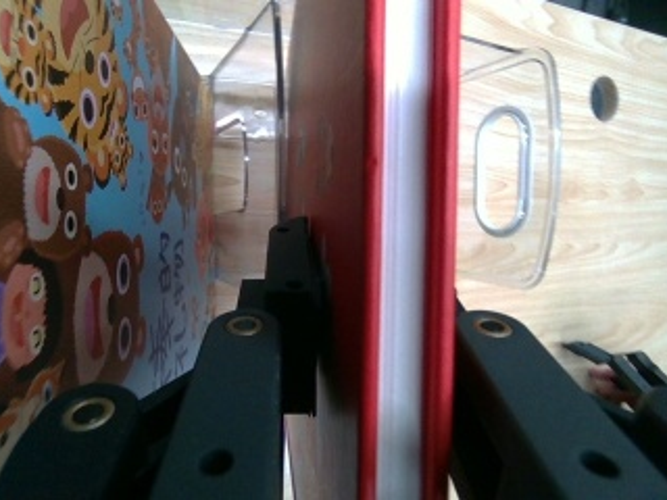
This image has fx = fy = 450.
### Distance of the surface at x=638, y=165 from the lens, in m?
0.569 m

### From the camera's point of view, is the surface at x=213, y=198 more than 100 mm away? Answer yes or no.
yes

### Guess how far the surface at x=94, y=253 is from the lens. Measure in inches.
4.1 in

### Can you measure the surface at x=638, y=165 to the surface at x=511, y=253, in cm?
38.9 cm

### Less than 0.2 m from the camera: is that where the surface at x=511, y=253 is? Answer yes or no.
no

